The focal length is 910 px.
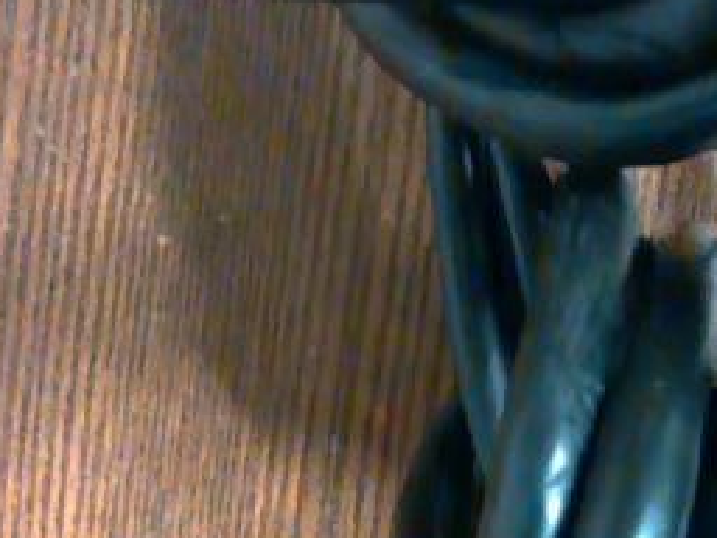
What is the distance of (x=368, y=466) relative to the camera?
4.66 inches

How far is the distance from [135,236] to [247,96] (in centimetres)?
2.3

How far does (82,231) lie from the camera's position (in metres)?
0.124

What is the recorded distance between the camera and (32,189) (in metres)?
0.125

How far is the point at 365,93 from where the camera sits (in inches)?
4.59

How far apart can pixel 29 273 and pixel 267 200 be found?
3.2 cm

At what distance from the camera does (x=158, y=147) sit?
0.122m

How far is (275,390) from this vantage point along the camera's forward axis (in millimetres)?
120

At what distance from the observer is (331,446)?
0.391 feet

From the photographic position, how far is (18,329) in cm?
12.7

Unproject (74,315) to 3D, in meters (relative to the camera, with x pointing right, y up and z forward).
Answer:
(-0.035, -0.006, 0.125)

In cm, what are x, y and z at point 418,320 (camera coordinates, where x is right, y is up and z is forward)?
(0.8, -0.7, 11.6)

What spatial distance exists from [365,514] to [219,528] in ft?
0.062

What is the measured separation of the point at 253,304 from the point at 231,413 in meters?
0.014

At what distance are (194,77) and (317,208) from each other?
0.022 meters

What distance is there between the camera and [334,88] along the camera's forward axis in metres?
0.117

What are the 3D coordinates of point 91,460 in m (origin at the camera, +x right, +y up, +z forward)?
(-0.033, -0.025, 0.126)

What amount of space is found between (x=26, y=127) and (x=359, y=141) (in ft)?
0.136
